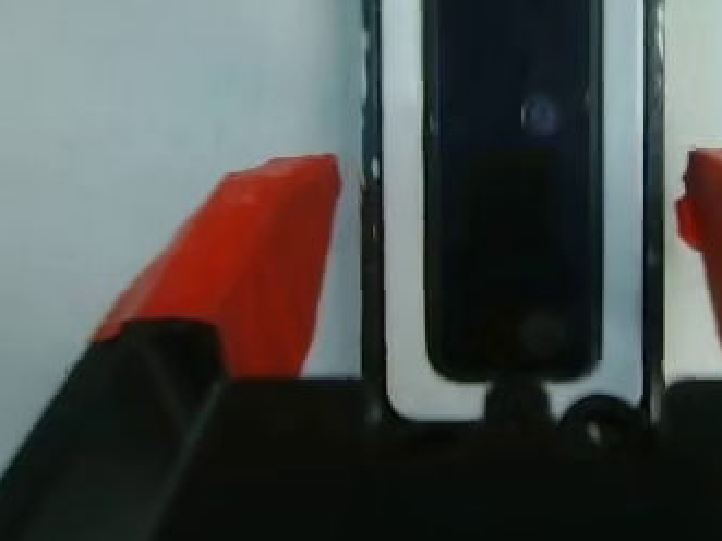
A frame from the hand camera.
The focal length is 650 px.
Input: i need the depth for the box @ (395, 97)
Give it in centimeters.
Output: 10.8cm
Input: I need the actual distance from the spot at (502, 14) to the box @ (395, 97), not the on-screen one. Give it in centimeters.
Output: 2.2cm
Input: How much distance separates the camera from the spot at (485, 221), in centimeters?
Output: 10.7cm
